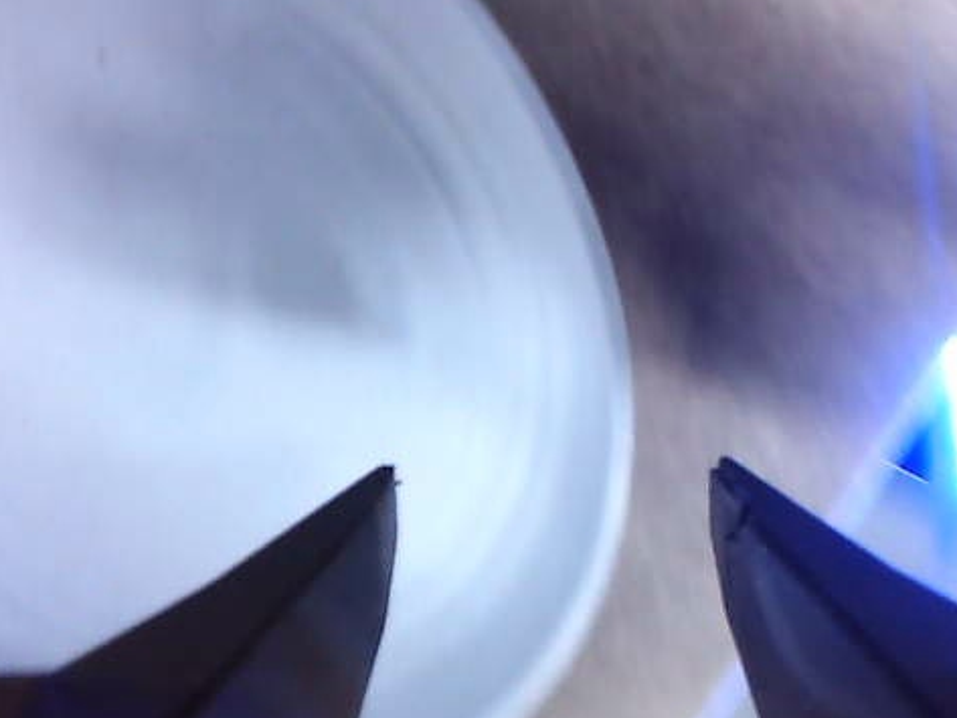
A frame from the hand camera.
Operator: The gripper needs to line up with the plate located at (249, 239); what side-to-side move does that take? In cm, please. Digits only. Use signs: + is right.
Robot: -5.6
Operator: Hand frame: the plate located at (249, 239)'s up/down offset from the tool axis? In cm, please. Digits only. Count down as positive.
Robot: -2.4
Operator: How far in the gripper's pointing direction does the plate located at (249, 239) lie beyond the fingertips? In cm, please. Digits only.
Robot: 5.5
